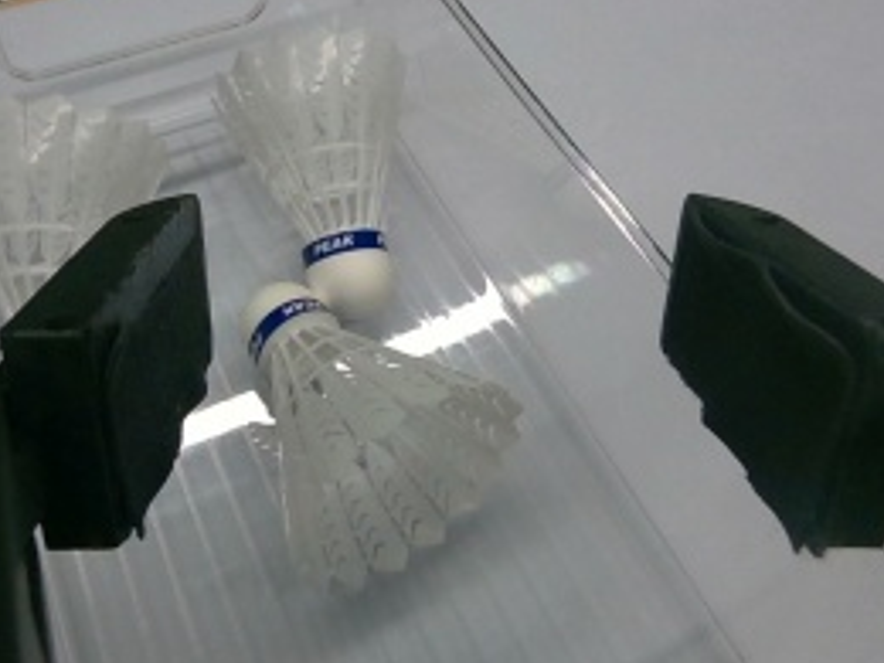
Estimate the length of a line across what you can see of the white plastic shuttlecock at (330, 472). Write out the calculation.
Physical span ≈ 6.0 cm
Edge pixels: (290, 553), (393, 350)
Span in the image = sqrt((393 - 290)^2 + (553 - 350)^2) = 228 px
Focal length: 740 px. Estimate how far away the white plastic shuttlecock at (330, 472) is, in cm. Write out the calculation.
Distance = focal length * physical span / span in the image = 740 * 6.0 / 228 = 19.5 cm
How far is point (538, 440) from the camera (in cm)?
21.8
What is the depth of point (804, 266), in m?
0.084
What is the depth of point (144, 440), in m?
0.083
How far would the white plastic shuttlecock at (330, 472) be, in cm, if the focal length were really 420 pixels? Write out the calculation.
Distance = focal length * physical span / span in the image = 420 * 6.0 / 228 = 11.1 cm
